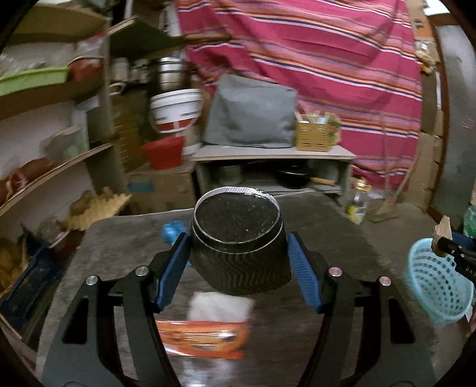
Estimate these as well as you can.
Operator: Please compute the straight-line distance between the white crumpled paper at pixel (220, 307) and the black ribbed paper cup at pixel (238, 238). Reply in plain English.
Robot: The distance is about 20.2 centimeters.
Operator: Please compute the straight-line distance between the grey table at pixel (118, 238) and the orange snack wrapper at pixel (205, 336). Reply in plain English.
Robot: The distance is about 34.8 centimeters.
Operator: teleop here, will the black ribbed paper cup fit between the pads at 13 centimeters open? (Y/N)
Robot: Y.
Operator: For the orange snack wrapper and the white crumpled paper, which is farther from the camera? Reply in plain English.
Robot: I'd go with the white crumpled paper.
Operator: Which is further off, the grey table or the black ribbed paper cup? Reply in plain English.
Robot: Probably the grey table.
